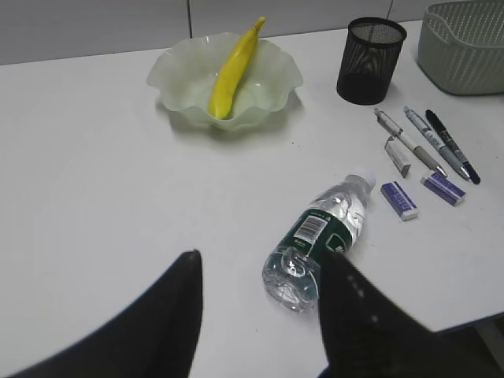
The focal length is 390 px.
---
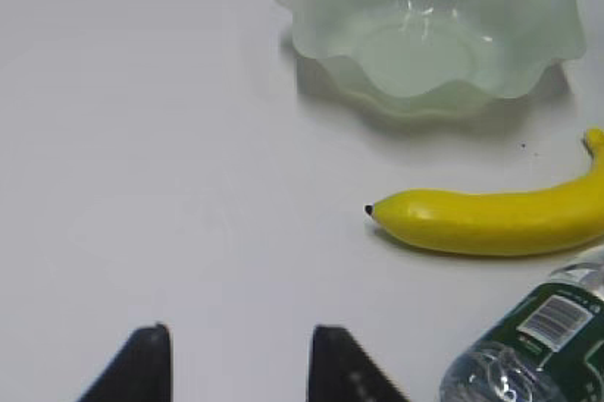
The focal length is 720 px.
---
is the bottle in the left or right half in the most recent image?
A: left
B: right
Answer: B
